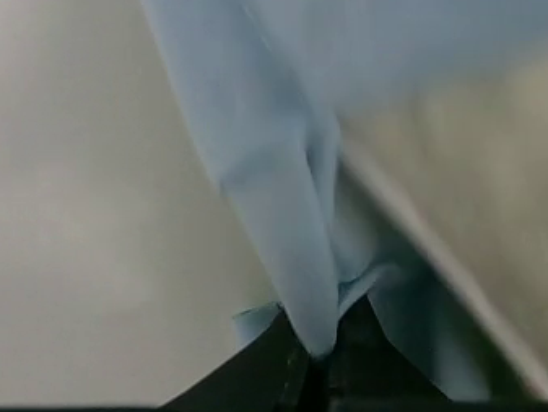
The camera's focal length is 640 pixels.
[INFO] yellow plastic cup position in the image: Yellow plastic cup not found
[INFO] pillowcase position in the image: (269, 175)
